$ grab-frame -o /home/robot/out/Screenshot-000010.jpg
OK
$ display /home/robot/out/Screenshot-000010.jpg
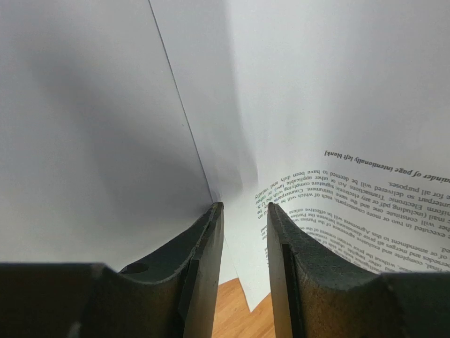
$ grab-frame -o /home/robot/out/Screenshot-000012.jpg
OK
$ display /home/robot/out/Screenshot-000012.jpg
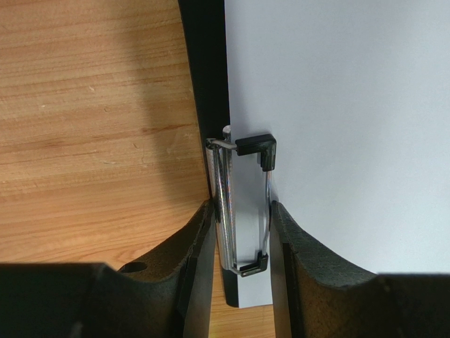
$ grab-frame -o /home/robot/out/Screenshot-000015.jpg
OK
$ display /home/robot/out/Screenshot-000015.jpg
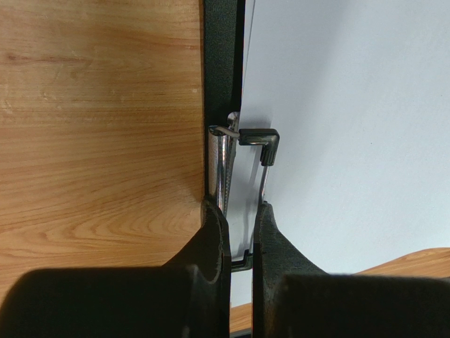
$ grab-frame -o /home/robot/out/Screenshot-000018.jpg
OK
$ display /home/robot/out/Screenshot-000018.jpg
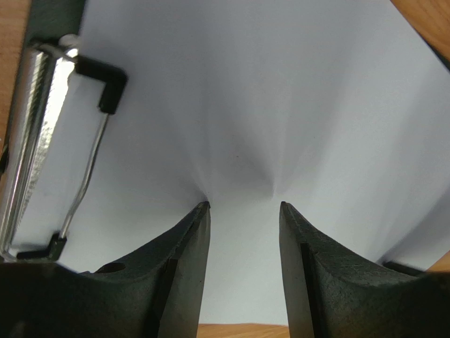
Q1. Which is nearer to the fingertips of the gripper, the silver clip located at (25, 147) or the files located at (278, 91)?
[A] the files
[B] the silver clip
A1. [A]

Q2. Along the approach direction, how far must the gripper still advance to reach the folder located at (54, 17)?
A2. 1.2 cm

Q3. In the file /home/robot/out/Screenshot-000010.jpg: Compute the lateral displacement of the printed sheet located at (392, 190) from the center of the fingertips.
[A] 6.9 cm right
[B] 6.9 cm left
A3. [A]

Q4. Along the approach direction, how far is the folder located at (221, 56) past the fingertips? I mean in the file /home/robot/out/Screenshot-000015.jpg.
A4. 1.9 cm

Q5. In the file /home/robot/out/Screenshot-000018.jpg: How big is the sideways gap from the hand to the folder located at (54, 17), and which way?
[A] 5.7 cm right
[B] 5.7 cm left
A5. [B]

